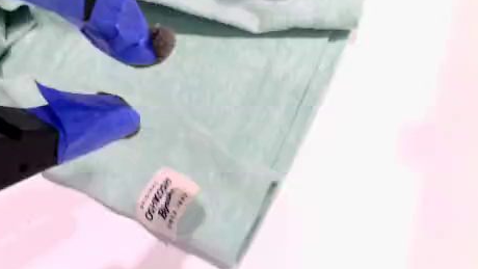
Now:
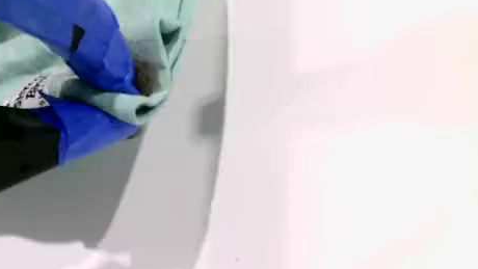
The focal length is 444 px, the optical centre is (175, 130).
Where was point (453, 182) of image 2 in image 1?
out of view
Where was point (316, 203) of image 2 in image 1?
out of view
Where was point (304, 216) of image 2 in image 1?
out of view
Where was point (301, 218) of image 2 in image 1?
out of view
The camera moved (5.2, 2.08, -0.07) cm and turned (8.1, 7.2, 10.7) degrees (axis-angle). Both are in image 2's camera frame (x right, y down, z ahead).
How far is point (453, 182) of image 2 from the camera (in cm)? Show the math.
In image 1: out of view, so can't triangulate
Estimated depth ~ 12.9 cm
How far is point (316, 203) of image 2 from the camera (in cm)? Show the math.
In image 1: out of view, so can't triangulate
Estimated depth ~ 13.7 cm
